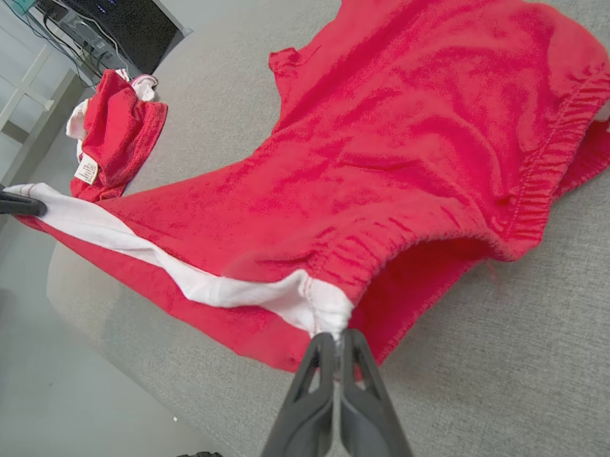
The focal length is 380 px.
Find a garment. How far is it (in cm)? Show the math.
Pixel: (426, 131)
Endpoints: (150, 300), (601, 45)
Span in pixels = √((601 - 150)² + (300 - 45)²) = 518 px
Physical span ≈ 25.7 cm
Distance = focal length × physical span / span in pixels = 380 × 25.7 / 518 = 18.9 cm
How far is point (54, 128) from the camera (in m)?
1.934
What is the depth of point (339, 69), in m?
0.249
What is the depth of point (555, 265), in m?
0.168
